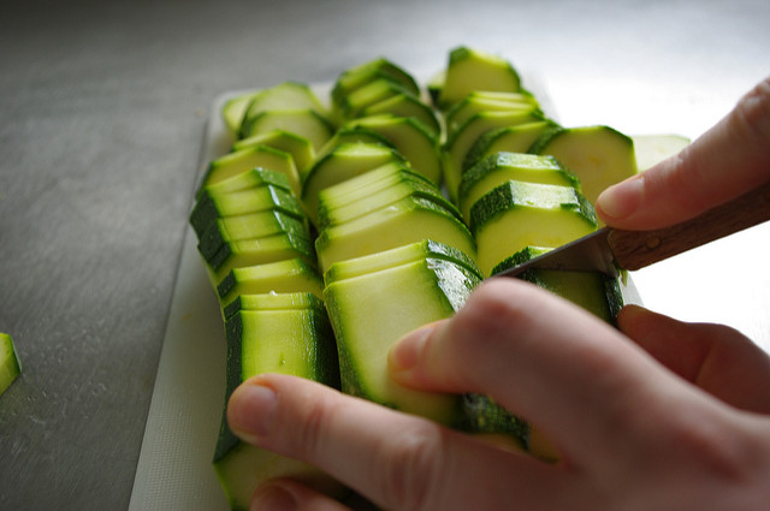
The longest measurement of the zucchini slice seen at <527, 219> is around 0.05 meters.
A string stretched from the zucchini slice seen at <527, 219> to the metal blade seen at <574, 256> would measure 0.04 meters.
